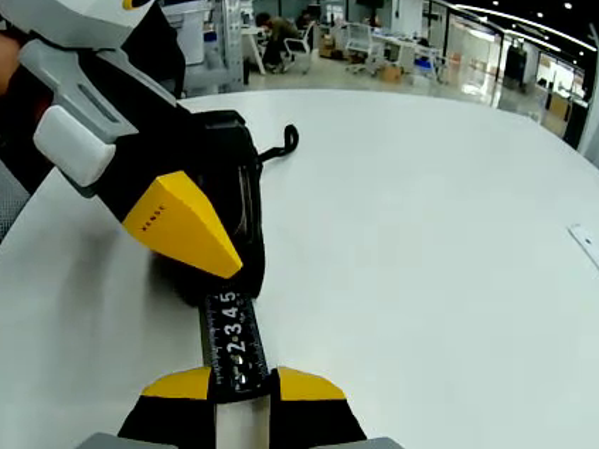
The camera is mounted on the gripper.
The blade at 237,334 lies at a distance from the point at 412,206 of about 18.2 centimeters.
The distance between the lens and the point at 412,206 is 24.1 centimeters.
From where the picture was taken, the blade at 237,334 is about 12.3 centimeters away.
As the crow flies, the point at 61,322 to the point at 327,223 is 18.6 centimeters.
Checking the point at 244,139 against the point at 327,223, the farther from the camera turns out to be the point at 327,223.
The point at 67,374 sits 10.2 centimeters from the camera.
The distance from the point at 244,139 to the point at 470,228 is 20.1 centimeters.
